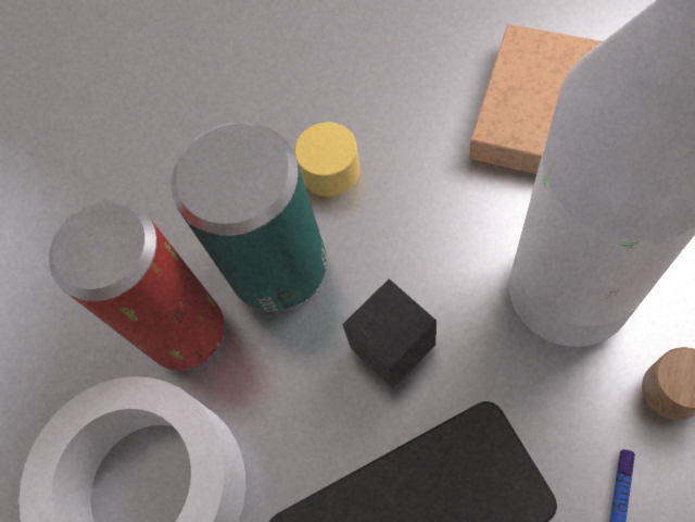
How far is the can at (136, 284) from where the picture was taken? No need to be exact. 0.33 m
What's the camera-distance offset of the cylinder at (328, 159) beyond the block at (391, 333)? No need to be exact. 0.07 m
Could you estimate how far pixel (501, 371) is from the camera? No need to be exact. 0.43 m
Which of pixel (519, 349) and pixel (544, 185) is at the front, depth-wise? pixel (544, 185)
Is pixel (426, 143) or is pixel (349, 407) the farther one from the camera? pixel (426, 143)
